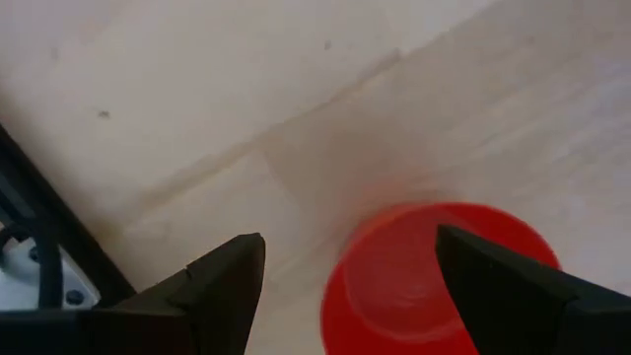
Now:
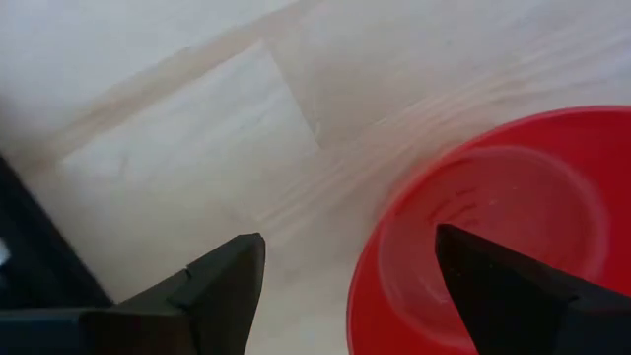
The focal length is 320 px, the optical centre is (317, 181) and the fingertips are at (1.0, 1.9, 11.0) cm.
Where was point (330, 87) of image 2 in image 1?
[304, 177]
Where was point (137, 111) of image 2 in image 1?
[177, 195]
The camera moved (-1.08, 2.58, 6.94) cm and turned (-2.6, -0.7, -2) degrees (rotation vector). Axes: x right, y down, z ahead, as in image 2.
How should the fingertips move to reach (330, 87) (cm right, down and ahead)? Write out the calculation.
Match in image 1: (304, 177)
Lens distortion: small
Without the rotation = (304, 177) rotated by (2.6, 0.7, 2) degrees = (308, 162)
Shift in y = 162 - 87 = 75 px
Pixels from centre = 162 - 181 = -19 px
Depth = (focal length · move down - pixels from centre · move ahead) / shift = (320 · 2.58 - (-19) · 6.94) / 75 = (825.6 - (-131.86)) / 75 = 957.46 / 75 = 12.8 cm
Right of the camera = (x - centre x) · depth / focal length = (330 - 317) · 12.8 / 320 = 0.5 cm
Down from the camera = (y - centre y) · depth / focal length = (87 - 181) · 12.8 / 320 = -3.8 cm
From the fingertips = (right, down, depth) - fingertips = (0.5, -3.8, 12.8) - (1.0, 1.9, 11.0) = (-0.5, -5.7, 1.8) cm
Would closing now pinch that exact spot? no
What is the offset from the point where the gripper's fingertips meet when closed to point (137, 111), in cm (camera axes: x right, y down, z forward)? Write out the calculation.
Match in image 1: (177, 195)
Lens distortion: small
Without the rotation = (177, 195) rotated by (2.6, 0.7, 2) degrees = (182, 176)
Shift in y = 176 - 111 = 65 px
Pixels from centre = 176 - 181 = -5 px
Depth = (focal length · move down - pixels from centre · move ahead) / shift = (320 · 2.58 - (-5) · 6.94) / 65 = (825.6 - (-34.7)) / 65 = 860.3 / 65 = 13.2 cm
Right of the camera = (x - centre x) · depth / focal length = (137 - 317) · 13.2 / 320 = -7.4 cm
Down from the camera = (y - centre y) · depth / focal length = (111 - 181) · 13.2 / 320 = -2.9 cm
From the fingertips = (right, down, depth) - fingertips = (-7.4, -2.9, 13.2) - (1.0, 1.9, 11.0) = (-8.4, -4.8, 2.2) cm
Would closing now pinch that exact spot? no
